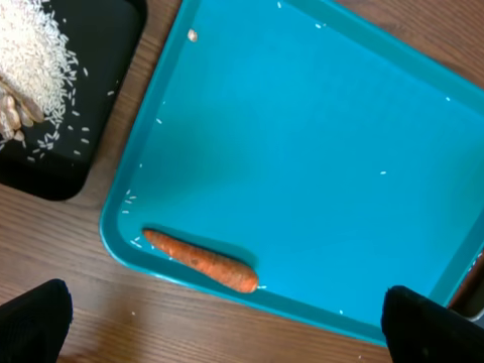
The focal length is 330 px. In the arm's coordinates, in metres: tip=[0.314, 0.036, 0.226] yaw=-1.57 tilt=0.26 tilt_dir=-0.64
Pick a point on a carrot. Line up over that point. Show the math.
Carrot: pixel (223, 268)
Where the gripper would land: (189, 158)
Error right in the image ≈ 0.030 m
Error up in the image ≈ -0.108 m
Image right, in the arm's axes = (cos(yaw), sin(yaw)) = (cos(-1.57), sin(-1.57)) = (0.001, -1.000)
Image up, in the arm's axes = (-sin(yaw), cos(yaw)) = (1.000, 0.001)
Move = error right × image right + error up × image up = 0.030 × (0.001, -1.000) + (-0.108) × (1.000, 0.001) = (-0.108, -0.030) m
New position = tip + move = (0.314, 0.036) + (-0.108, -0.030) = (0.206, 0.006) m
Length of the move = √((-0.108)² + (-0.030)²) = 0.112 m
Lined up already (within 0.02 m)? 0.112 ≥ 0.02, so no
